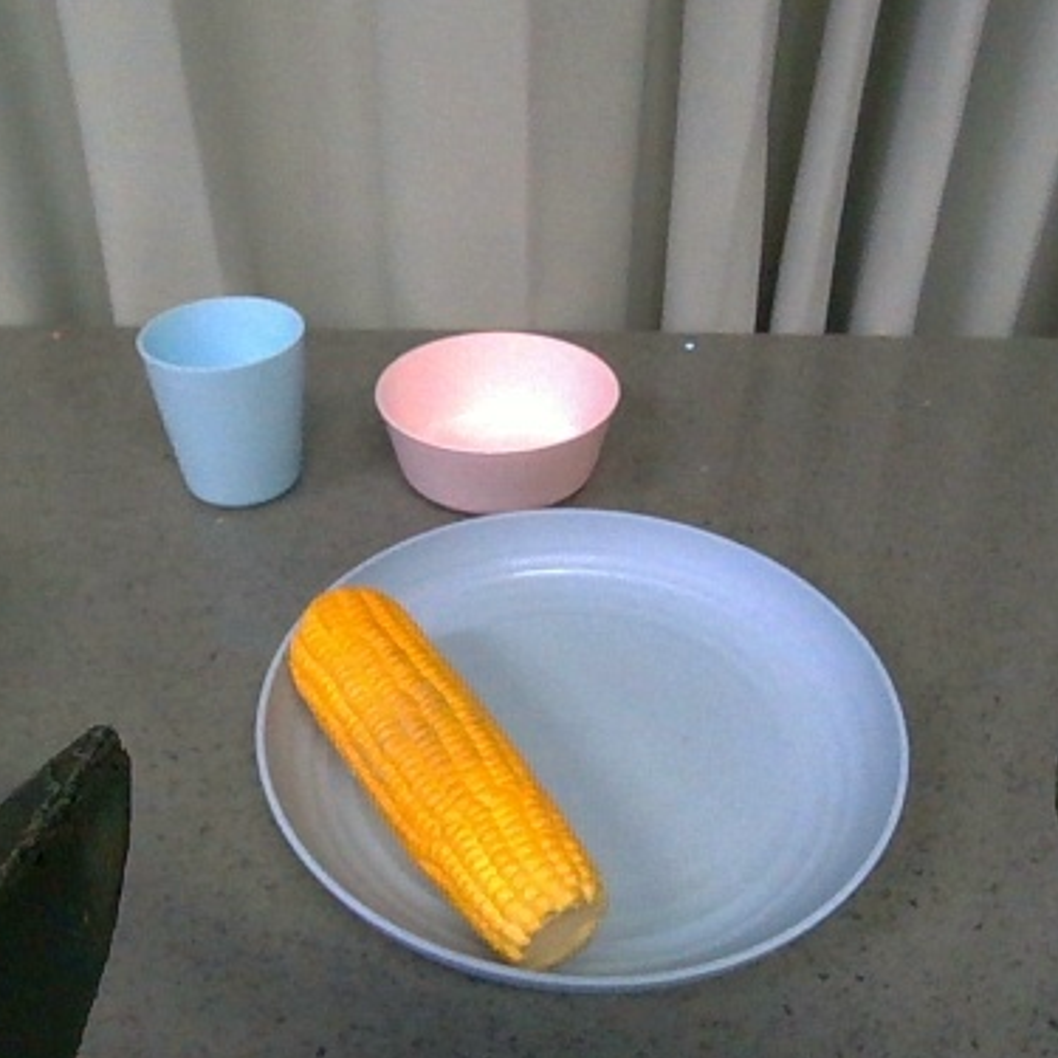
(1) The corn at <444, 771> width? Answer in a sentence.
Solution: My estimate is 45 mm.
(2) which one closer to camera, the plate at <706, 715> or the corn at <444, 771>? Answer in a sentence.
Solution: The corn is nearer the lens.
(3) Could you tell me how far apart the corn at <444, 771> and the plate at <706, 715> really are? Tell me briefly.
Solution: About 126 mm, straight-line.
